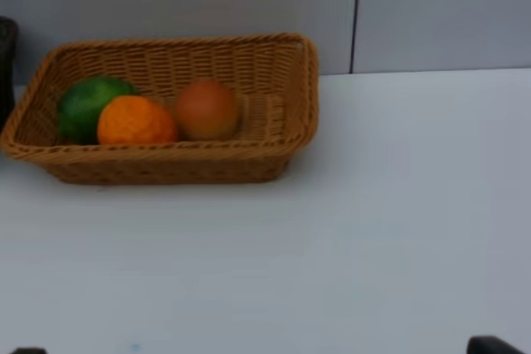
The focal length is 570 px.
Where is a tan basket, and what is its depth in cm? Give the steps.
Pixel: (165, 163)
Edge pixels: (10, 117), (318, 106)
Span in the image = sqrt((318 - 10)^2 + (117 - 106)^2) = 308 px
Real span: about 28.6 cm
Depth = focal length * real span / span in the image = 570 * 28.6 / 308 = 52.9 cm
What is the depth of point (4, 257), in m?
0.509
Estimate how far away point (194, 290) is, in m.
0.466
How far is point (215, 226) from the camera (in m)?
0.511
